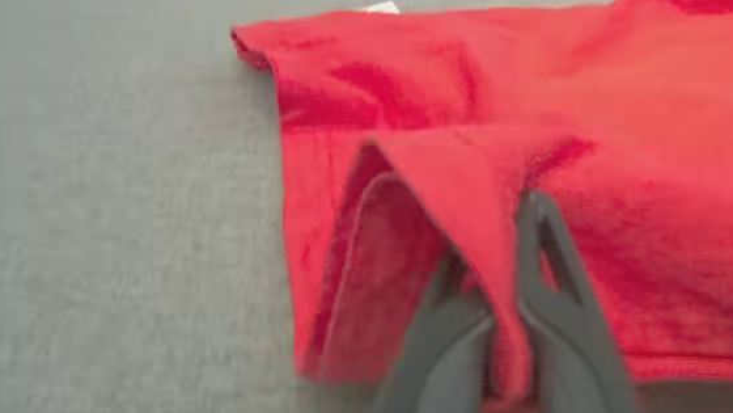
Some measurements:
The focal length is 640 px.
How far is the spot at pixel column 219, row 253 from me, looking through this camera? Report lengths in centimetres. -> around 21.5 cm
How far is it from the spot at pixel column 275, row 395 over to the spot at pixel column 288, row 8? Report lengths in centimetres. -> around 22.3 cm
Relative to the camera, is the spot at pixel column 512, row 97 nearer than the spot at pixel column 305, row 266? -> no
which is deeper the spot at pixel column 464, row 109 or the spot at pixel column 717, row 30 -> the spot at pixel column 717, row 30
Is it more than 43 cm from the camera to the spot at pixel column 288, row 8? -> no
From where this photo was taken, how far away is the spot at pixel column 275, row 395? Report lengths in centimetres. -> around 18.0 cm
